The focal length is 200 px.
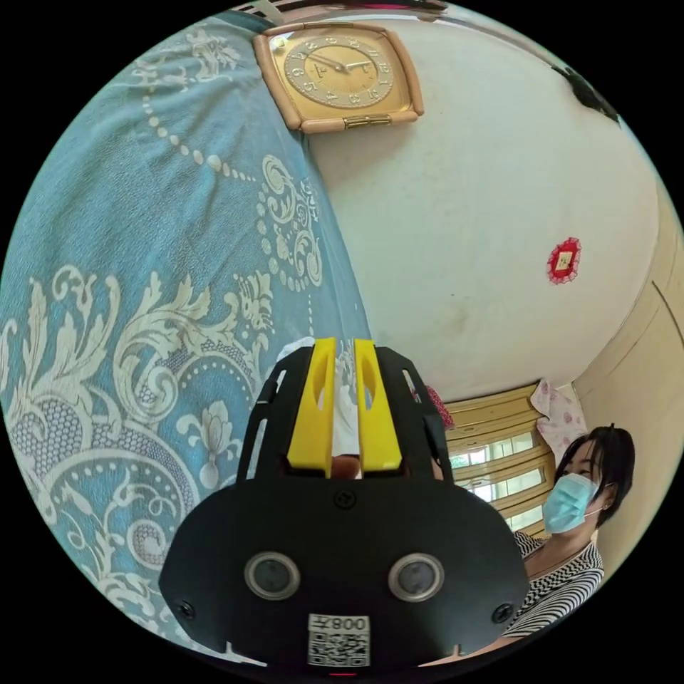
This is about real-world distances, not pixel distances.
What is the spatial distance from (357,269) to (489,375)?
1890 mm

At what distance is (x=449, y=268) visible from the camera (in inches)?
36.94

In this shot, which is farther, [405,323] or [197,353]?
[405,323]

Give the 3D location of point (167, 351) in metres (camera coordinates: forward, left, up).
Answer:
(0.119, 0.137, -0.002)

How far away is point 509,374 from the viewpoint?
1838 mm

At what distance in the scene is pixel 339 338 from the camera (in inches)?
23.42

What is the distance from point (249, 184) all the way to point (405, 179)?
69.9 centimetres

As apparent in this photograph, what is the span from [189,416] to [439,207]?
3.387ft

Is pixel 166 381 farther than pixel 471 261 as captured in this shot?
No

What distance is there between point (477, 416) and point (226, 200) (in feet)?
9.294

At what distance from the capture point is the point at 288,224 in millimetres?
344

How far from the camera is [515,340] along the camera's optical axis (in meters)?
1.366

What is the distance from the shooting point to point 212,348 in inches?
6.58

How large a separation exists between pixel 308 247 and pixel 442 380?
1.940 m

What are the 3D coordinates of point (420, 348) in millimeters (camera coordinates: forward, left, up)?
(1503, -595, -1)

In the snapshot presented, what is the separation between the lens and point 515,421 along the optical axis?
186.2 centimetres

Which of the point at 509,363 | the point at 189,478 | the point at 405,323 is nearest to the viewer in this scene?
the point at 189,478

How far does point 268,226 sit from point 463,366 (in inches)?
76.29

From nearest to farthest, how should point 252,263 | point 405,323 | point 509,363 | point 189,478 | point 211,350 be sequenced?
1. point 189,478
2. point 211,350
3. point 252,263
4. point 405,323
5. point 509,363

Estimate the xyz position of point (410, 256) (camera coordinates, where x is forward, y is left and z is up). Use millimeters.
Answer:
(905, -328, 455)

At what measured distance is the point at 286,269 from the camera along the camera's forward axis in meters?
0.330

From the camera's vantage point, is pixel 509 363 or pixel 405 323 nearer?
pixel 405 323

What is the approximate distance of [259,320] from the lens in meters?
0.247
